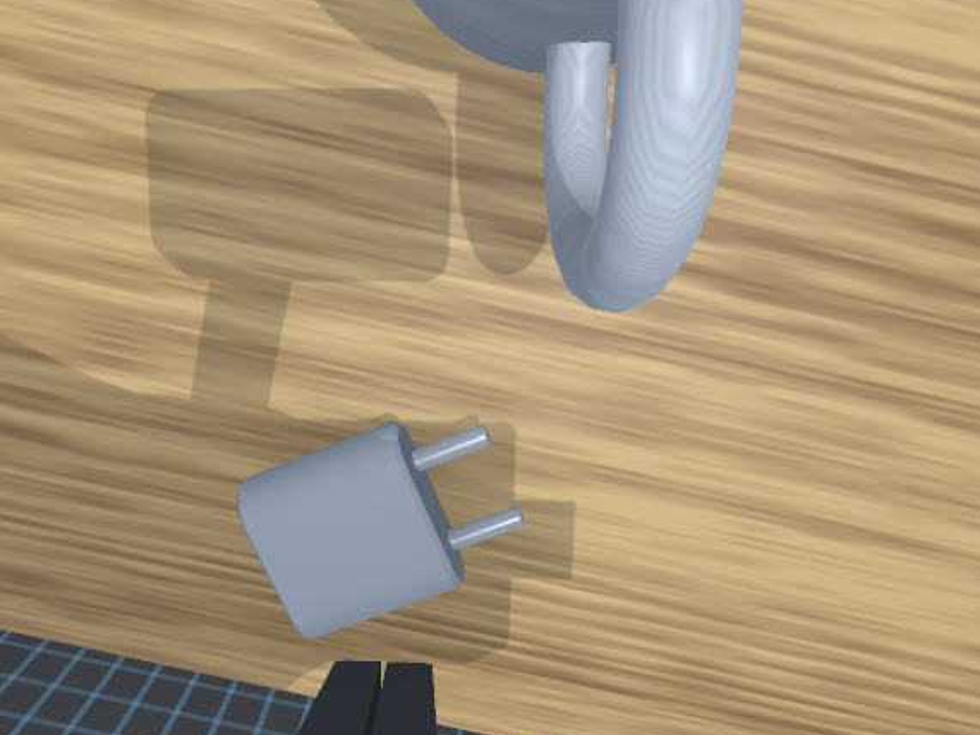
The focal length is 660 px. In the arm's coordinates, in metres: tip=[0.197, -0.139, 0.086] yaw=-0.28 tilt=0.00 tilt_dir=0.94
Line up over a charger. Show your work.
Charger: pixel (361, 528)
Where the gripper would land: (407, 534)
Gap right in the picture ~ -0.009 m
Gap up in the picture ~ 0.000 m
Picture right, in the arm's axes = (cos(yaw), sin(yaw)) = (cos(-0.28), sin(-0.28)) = (0.961, -0.276)
Picture up, in the arm's axes = (-sin(yaw), cos(yaw)) = (0.276, 0.961)
Move = gap right * picture right + gap up * picture up = -0.009 * (0.961, -0.276) + 0.000 * (0.276, 0.961) = (-0.009, 0.002) m
Goal = tip + move = (0.197, -0.139) + (-0.009, 0.002) = (0.188, -0.137) m
Length of the move = sqrt((-0.009)**2 + 0.002**2) = 0.009 m
Lined up before moving (within 0.02 m)? 0.009 < 0.02, so yes
